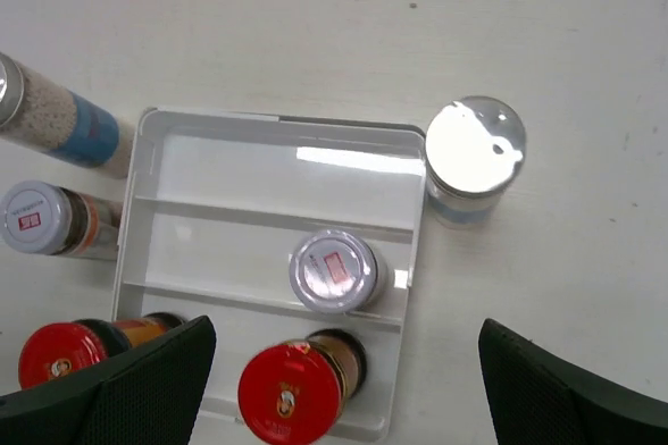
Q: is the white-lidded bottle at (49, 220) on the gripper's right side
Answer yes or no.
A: No.
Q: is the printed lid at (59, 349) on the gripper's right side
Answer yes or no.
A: No.
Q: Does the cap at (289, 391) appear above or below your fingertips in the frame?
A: Below.
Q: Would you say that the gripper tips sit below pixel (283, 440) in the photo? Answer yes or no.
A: No.
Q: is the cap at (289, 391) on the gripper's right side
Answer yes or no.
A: No.
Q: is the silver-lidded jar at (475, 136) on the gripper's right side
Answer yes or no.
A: Yes.
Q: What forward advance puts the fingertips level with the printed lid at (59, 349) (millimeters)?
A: 71 mm.
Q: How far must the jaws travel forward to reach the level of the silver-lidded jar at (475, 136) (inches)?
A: 5.6 in.
